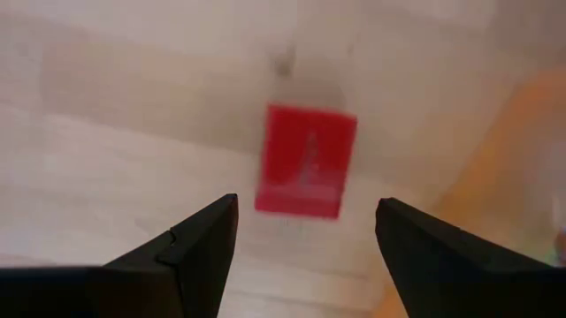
**Width of the red block greater than 2 cm? Answer in JSON.**
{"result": true}

**distance from camera to the red block, in centimetres? Answer in JSON.**
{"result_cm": 14.1}

